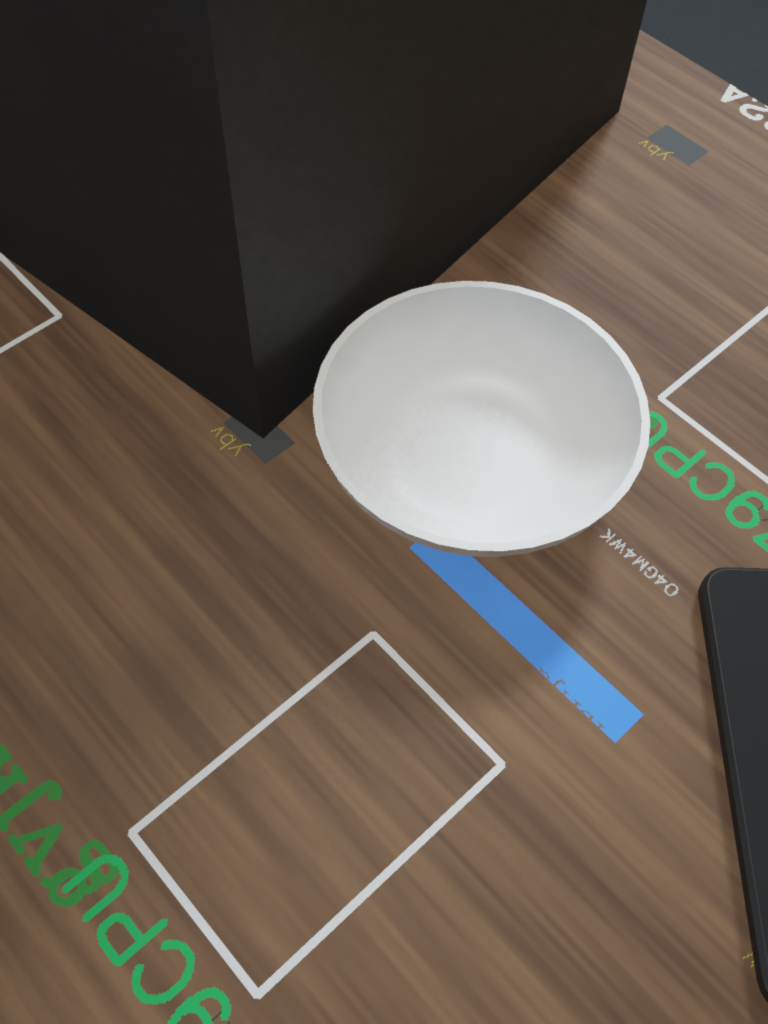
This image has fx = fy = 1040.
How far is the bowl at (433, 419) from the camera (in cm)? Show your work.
Physical size ~ 12.1 cm
Endpoints: (314, 419), (649, 419)
Size in pixels = 649 - 314 = 335 px
Depth = focal length * physical size / size in pixels = 1040 * 12.1 / 335 = 37.6 cm
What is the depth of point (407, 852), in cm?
32.5
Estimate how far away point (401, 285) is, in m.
0.43
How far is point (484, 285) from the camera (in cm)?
40.7
